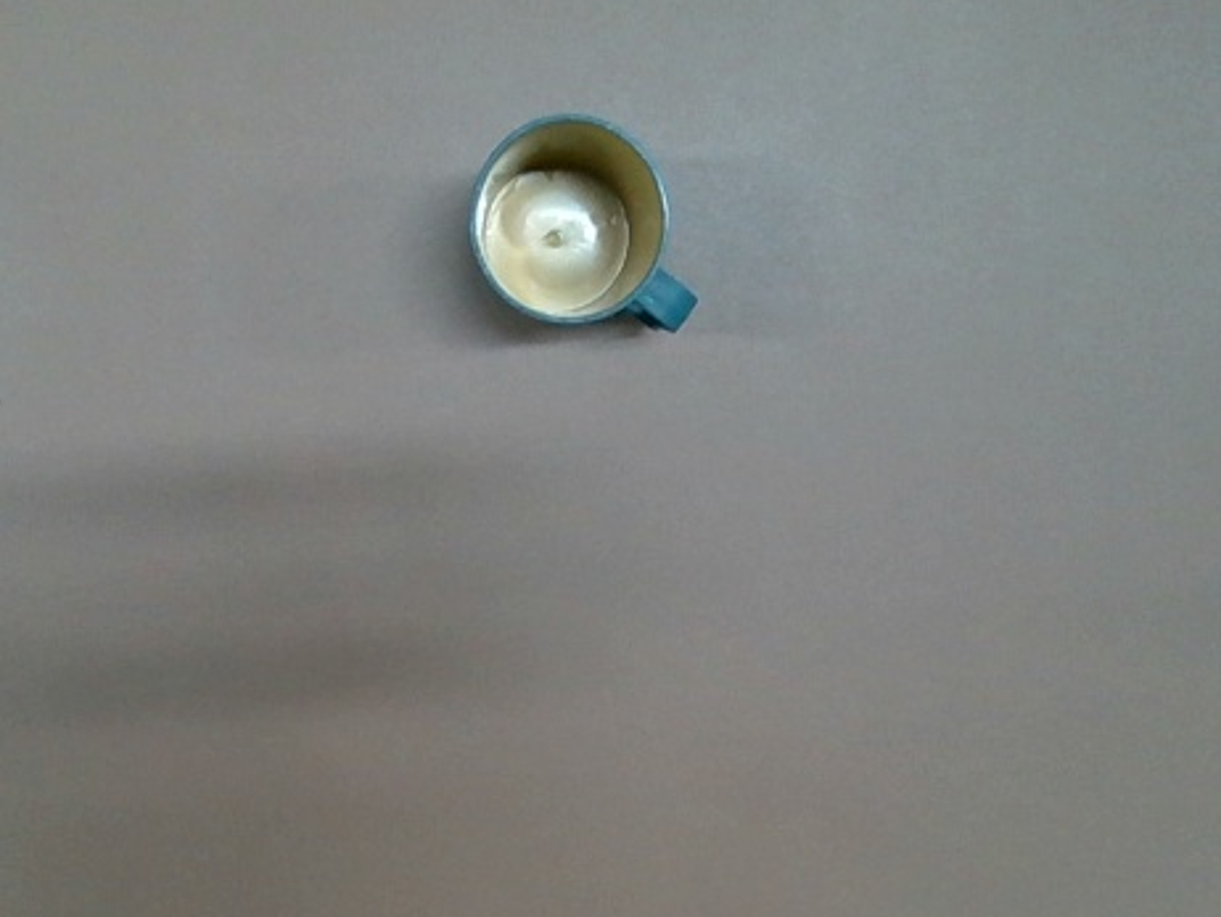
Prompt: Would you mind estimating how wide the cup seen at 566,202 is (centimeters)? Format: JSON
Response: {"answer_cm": 9.2}

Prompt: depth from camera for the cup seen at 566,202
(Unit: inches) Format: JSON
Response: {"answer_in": 19.8}

